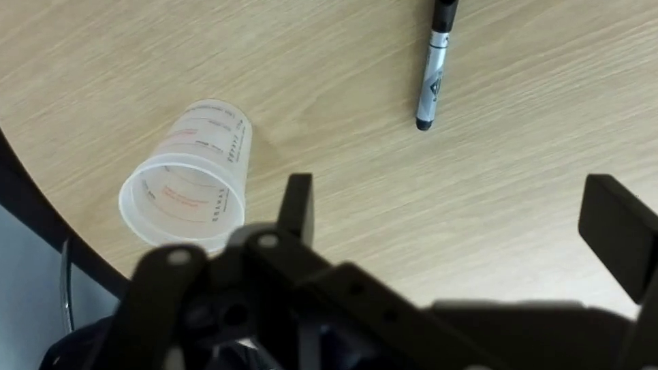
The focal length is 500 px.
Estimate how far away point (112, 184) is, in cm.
49.6
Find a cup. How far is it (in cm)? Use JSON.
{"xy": [182, 190], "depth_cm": 43.3}
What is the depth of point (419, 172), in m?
0.496
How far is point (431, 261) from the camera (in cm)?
57.0
